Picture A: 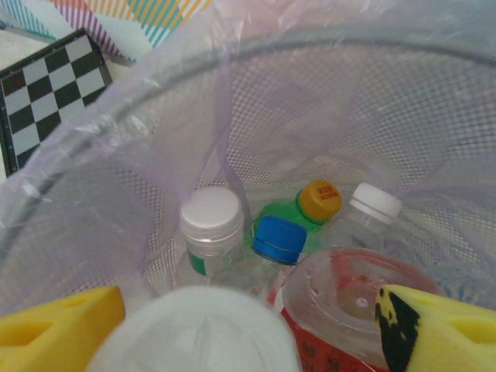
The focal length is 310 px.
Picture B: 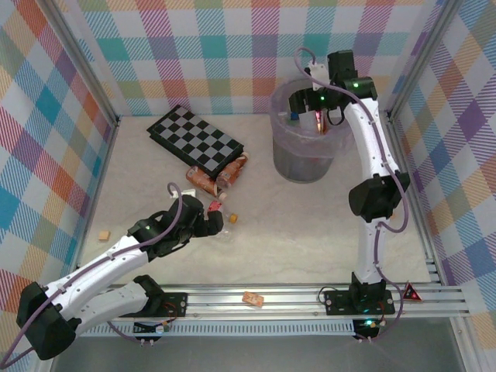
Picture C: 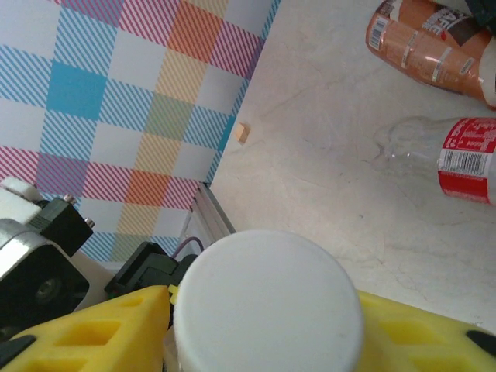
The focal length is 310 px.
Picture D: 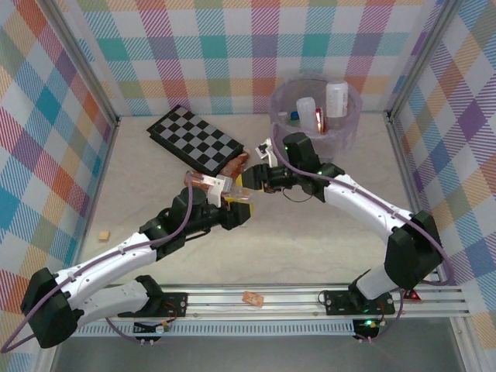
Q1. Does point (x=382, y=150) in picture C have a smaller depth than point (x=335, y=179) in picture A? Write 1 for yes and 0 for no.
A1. 0

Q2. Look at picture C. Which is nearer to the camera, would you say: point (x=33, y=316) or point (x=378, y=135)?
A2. point (x=33, y=316)

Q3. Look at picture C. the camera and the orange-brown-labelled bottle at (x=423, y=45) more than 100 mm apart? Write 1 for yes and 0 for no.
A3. 1

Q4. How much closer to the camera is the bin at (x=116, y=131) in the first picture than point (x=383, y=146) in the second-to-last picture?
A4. 204 mm

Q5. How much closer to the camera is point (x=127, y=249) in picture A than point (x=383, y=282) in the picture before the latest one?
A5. 136 mm

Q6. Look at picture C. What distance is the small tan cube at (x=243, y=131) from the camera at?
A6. 577 mm

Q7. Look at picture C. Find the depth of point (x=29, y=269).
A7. 103 mm

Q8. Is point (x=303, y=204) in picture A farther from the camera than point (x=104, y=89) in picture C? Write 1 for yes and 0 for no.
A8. 0

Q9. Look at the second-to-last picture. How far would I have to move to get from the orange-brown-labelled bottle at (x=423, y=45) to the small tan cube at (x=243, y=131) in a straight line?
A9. 361 mm

